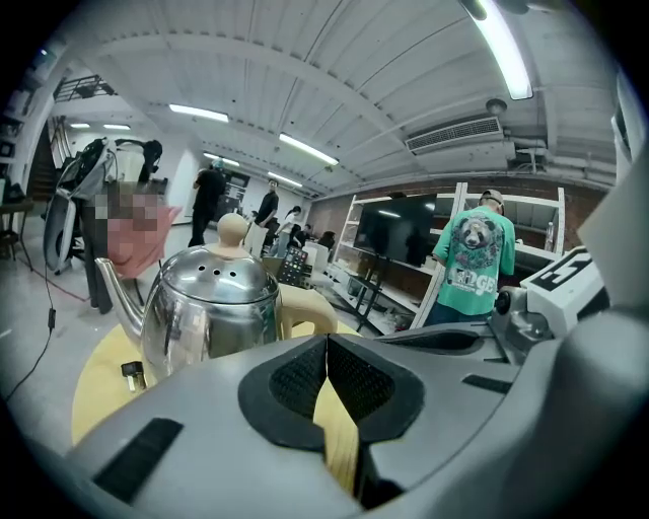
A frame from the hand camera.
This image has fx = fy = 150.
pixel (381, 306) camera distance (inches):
94.9
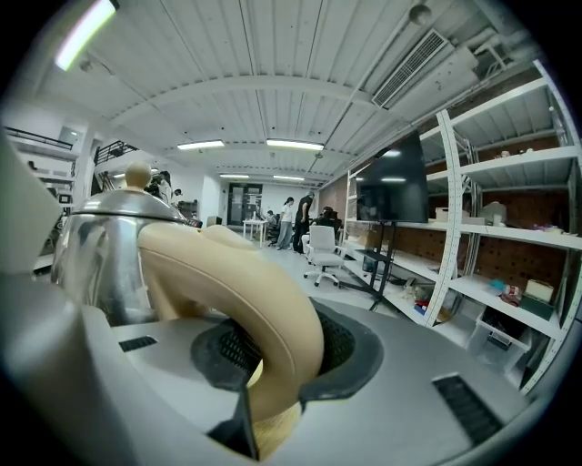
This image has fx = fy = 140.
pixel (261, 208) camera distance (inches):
208.8
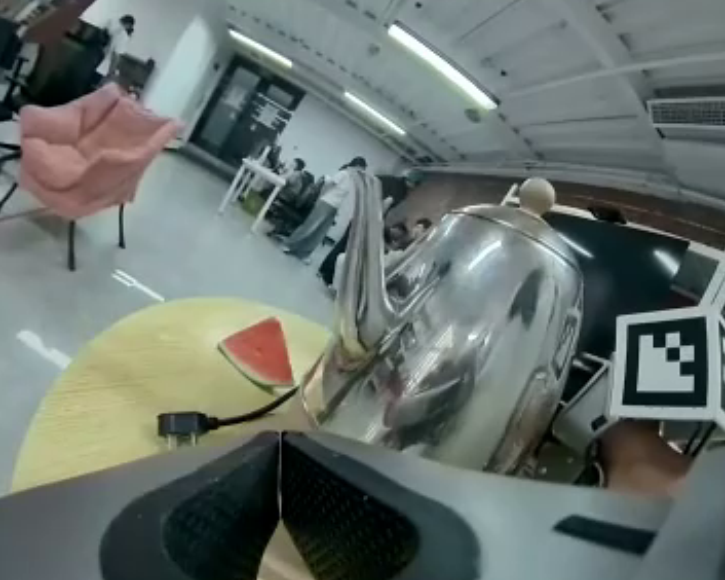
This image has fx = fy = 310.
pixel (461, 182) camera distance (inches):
203.3
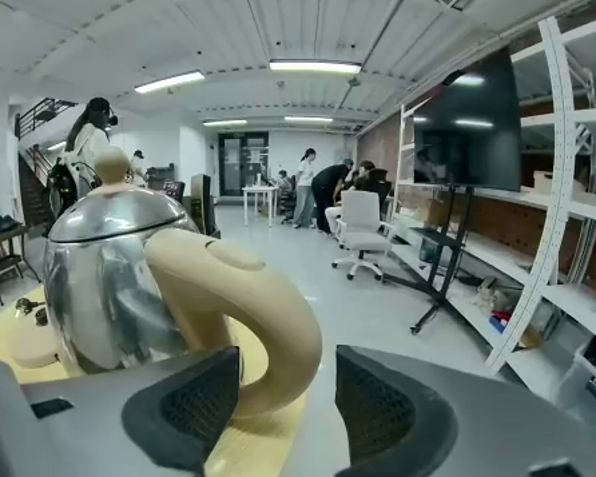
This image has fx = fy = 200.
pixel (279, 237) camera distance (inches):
131.0
